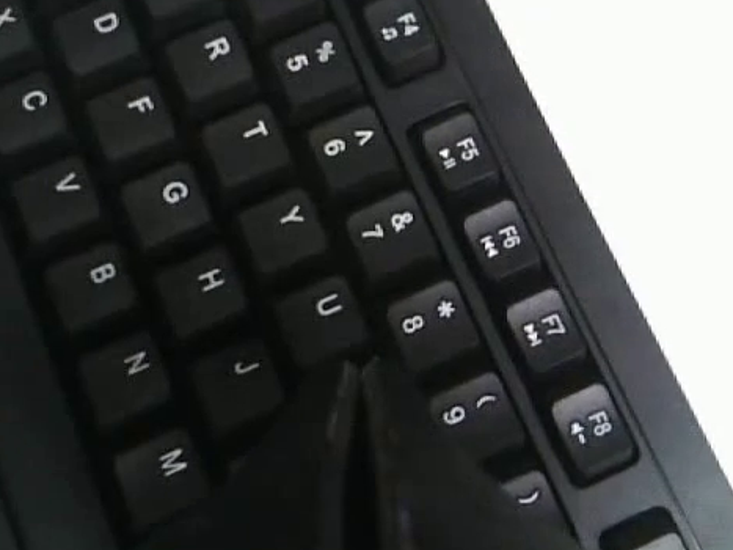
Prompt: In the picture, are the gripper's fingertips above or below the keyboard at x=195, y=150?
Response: below

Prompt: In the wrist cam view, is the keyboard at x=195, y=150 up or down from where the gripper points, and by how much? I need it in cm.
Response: up by 3.7 centimetres

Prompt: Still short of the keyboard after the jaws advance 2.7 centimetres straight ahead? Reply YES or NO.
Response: YES

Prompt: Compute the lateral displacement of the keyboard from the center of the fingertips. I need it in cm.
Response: left by 3.1 centimetres

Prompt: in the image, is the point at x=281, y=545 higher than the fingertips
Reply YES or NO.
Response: NO

